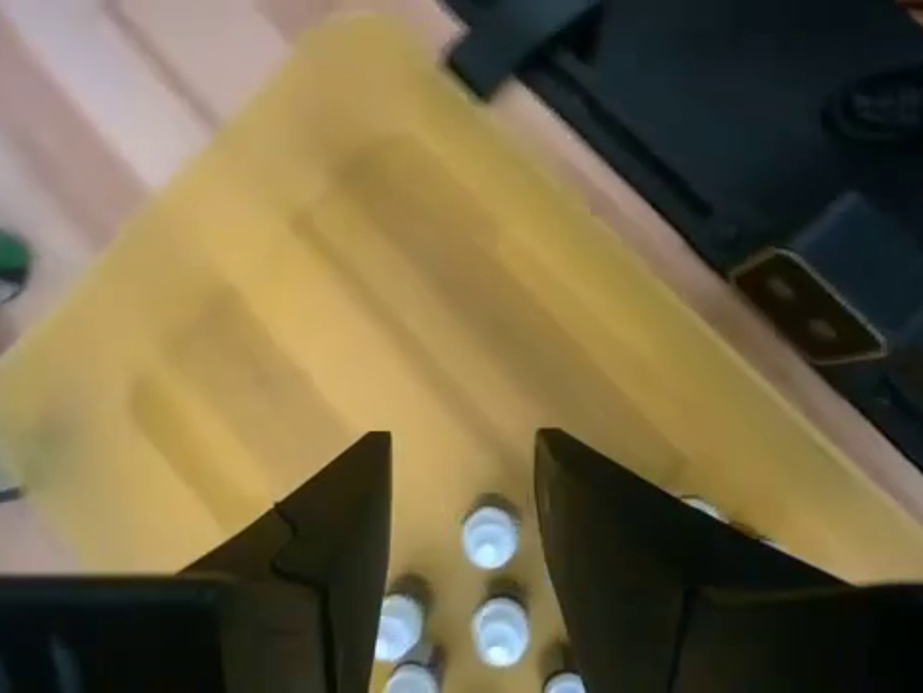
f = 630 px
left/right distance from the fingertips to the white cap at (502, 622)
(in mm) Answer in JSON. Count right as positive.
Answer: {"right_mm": 19}
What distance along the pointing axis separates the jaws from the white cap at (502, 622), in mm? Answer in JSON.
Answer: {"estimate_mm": 58}
